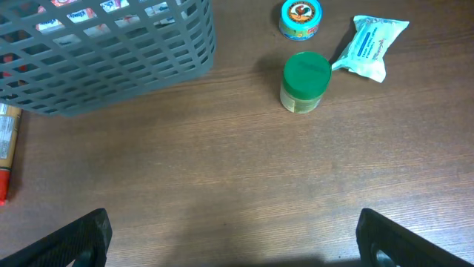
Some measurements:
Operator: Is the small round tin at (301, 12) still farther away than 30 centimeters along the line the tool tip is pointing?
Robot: yes
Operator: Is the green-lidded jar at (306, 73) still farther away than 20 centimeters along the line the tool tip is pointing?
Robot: yes
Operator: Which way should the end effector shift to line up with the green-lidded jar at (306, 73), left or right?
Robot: Right!
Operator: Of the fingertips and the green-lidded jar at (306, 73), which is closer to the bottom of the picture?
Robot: The fingertips are closer to the bottom edge than the green-lidded jar at (306, 73).
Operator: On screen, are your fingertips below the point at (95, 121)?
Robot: Yes.
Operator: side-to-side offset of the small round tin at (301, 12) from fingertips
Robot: 11.7 centimeters right or so.
